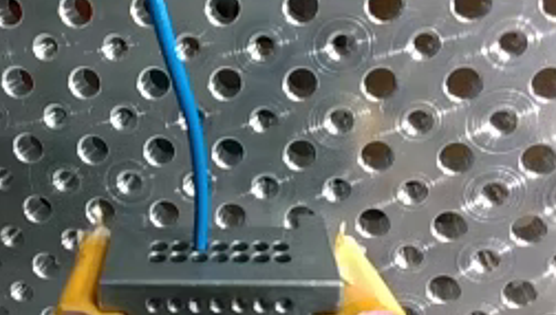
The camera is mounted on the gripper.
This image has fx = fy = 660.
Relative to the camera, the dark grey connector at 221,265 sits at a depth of 12cm.
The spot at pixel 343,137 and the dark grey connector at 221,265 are 7cm apart.
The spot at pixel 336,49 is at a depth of 17cm.
